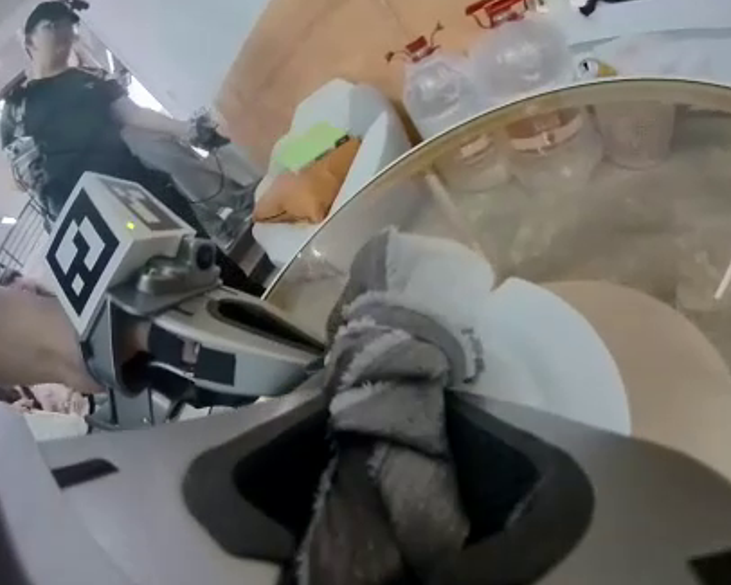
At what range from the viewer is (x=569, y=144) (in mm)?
550

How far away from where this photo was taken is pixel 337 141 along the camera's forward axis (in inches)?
38.18

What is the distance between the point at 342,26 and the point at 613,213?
3.859 ft

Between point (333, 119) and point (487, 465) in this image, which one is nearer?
point (487, 465)

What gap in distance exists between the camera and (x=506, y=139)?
0.64m

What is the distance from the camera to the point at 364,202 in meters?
0.34

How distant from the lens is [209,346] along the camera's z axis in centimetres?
13.2

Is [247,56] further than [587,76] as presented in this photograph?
Yes

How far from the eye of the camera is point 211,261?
18.7cm

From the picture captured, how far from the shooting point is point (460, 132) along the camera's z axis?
0.28 m

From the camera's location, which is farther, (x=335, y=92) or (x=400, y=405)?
(x=335, y=92)

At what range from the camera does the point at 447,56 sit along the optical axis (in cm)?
58.1

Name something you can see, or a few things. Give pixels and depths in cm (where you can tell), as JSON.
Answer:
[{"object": "white plate", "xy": [537, 335]}, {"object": "bunched grey cloth", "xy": [388, 427], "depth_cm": 8.6}]

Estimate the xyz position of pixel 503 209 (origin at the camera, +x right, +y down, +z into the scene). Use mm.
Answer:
(428, -252, 755)

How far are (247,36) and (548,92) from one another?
1664 mm

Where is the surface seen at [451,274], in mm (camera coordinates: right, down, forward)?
(38, -8, 116)

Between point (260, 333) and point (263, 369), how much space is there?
0.079 ft

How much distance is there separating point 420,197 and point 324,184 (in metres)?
0.70
